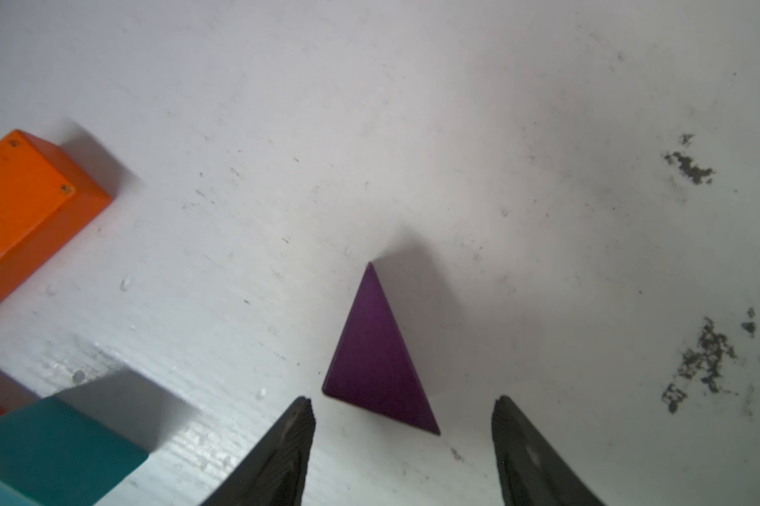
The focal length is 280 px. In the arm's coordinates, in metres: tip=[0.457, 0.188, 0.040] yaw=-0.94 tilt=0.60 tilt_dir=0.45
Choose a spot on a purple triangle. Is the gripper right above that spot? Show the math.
Purple triangle: at (377, 350)
Where the gripper would land: (397, 387)
Gap right in the image: about -0.010 m
Gap up in the image: about 0.020 m
Image right, in the arm's axes = (cos(yaw), sin(yaw)) = (cos(-0.94), sin(-0.94)) = (0.590, -0.808)
Image up, in the arm's axes = (-sin(yaw), cos(yaw)) = (0.808, 0.590)
Move = gap right * image right + gap up * image up = -0.010 * (0.590, -0.808) + 0.020 * (0.808, 0.590) = (0.010, 0.020) m
Goal = tip + move = (0.457, 0.188) + (0.010, 0.020) = (0.467, 0.208) m
Distance to move = sqrt(0.010^2 + 0.020^2) = 0.022 m
Lined up (within 0.02 m)? 0.022 >= 0.02, so no
